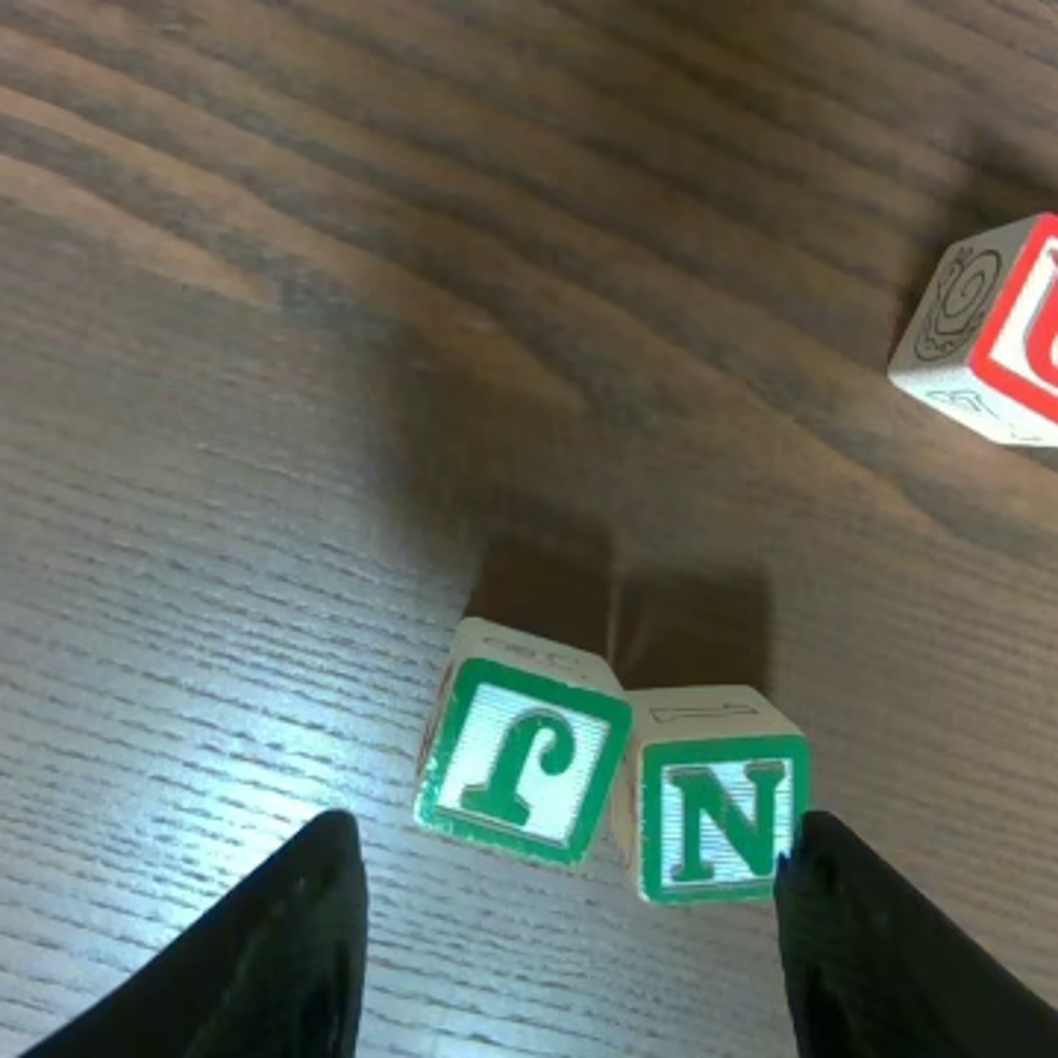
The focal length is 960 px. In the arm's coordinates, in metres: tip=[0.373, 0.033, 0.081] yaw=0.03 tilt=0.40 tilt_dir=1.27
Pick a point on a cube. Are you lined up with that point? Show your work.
Cube: at (530, 730)
Going straight down, the gripper lands at: (507, 709)
Error right in the image ≈ 0.004 m
Error up in the image ≈ -0.004 m
Image right, in the arm's axes = (cos(yaw), sin(yaw)) = (cos(0.03), sin(0.03)) = (1.000, 0.030)
Image up, in the arm's axes = (-sin(yaw), cos(yaw)) = (-0.030, 1.000)
Move = error right × image right + error up × image up = 0.004 × (1.000, 0.030) + (-0.004) × (-0.030, 1.000) = (0.004, -0.004) m
Target = tip + move = (0.373, 0.033) + (0.004, -0.004) = (0.377, 0.029) m
Distance to move = √(0.004² + (-0.004)²) = 0.006 m
Lined up (within 0.02 m)? 0.006 < 0.02, so yes
